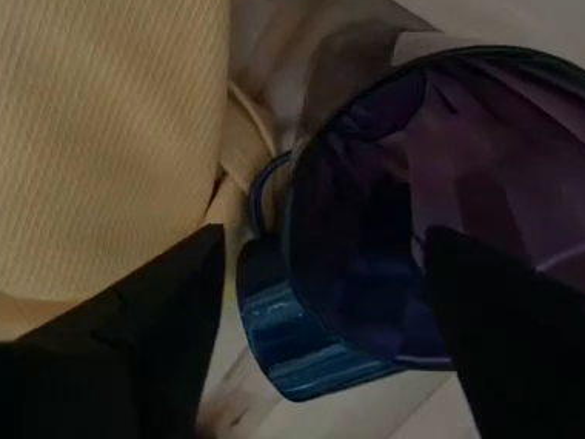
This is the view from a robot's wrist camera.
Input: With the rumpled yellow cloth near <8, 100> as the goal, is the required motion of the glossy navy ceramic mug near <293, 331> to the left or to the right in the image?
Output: left
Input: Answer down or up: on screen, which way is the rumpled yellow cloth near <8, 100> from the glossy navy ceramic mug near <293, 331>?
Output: up
